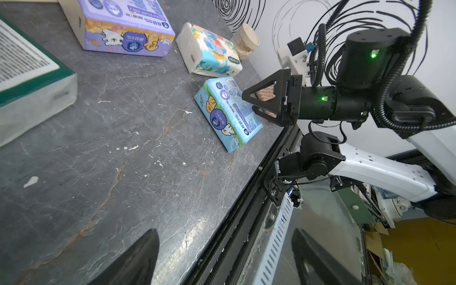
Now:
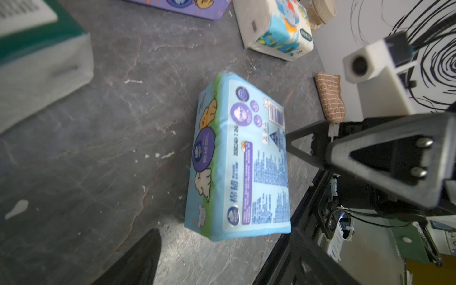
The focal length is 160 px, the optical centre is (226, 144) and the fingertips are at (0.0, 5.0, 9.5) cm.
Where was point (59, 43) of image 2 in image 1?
[60, 79]
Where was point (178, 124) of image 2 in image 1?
[140, 127]
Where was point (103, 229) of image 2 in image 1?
[90, 195]
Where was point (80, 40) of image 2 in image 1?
[71, 77]
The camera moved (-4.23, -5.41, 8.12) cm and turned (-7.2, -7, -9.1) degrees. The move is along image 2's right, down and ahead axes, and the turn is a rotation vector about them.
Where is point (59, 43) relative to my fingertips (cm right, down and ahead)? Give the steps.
Match in image 1: (60, 79)
Lens distortion: small
With the camera's turn undone = (60, 79) rotated by (7.2, 7, 9.1) degrees = (100, 39)
Disparity in x = 100 - 59 = 41 px
Pixels from centre = 100 - 226 = -126 px
Depth = (focal length · move right - pixels from centre · move ahead) / disparity = (160 · (-4.23) - (-126) · 8.12) / 41 = (-676.8 - (-1023.12)) / 41 = 346.32 / 41 = 8.4 cm
Right of the camera ≈ -8.8 cm
Down from the camera ≈ -5.0 cm
Offset = (right, down, depth) - fingertips = (-8.8, -5.0, 8.4) - (0.0, 5.0, 9.5) = (-8.8, -10.0, -1.1) cm
Would the fingertips close on that exact spot? no
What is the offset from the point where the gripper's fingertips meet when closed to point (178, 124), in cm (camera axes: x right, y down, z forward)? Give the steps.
Match in image 1: (140, 127)
Lens distortion: small
With the camera's turn undone = (140, 127) rotated by (7.2, 7, 9.1) degrees = (167, 96)
Disparity in y = 96 - 124 = -28 px
Pixels from centre = 96 - 144 = -48 px
Depth = (focal length · move down - pixels from centre · move ahead) / disparity = (160 · (-5.41) - (-48) · 8.12) / (-28) = (-865.6 - (-389.76)) / (-28) = -475.84 / (-28) = 17.0 cm
Right of the camera = (x - centre x) · depth / focal length = (178 - 226) · 17.0 / 160 = -5.1 cm
Down from the camera = (y - centre y) · depth / focal length = (124 - 144) · 17.0 / 160 = -2.1 cm
Offset = (right, down, depth) - fingertips = (-5.1, -2.1, 17.0) - (0.0, 5.0, 9.5) = (-5.1, -7.1, 7.5) cm
Would the fingertips close on that exact spot? no
